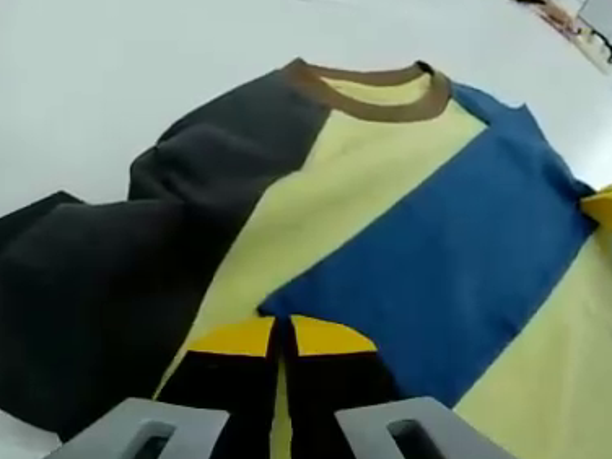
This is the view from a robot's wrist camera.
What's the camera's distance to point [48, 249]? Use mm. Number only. 104
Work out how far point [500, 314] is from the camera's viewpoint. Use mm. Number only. 151
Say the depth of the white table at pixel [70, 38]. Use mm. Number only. 183
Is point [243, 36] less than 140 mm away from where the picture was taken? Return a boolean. false
